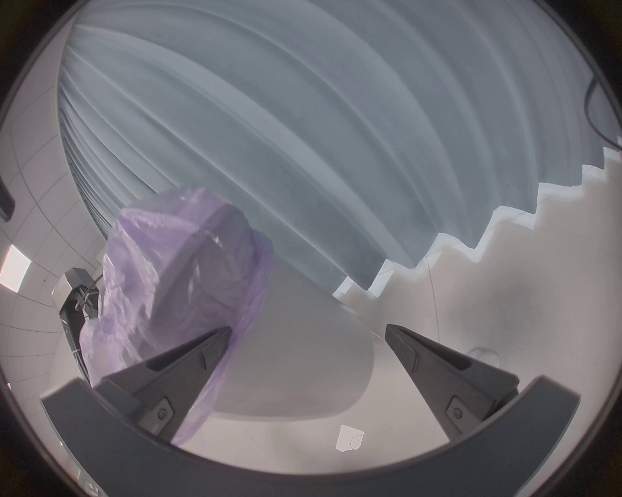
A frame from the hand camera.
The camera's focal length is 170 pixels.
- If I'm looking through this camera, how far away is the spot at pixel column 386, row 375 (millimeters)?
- 368 millimetres.
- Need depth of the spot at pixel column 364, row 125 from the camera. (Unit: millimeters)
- 319 millimetres.
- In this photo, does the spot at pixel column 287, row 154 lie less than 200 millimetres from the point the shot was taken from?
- No.
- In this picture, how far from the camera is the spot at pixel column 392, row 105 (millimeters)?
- 223 millimetres.
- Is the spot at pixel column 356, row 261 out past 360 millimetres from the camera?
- Yes.
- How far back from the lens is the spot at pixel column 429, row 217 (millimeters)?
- 436 millimetres.
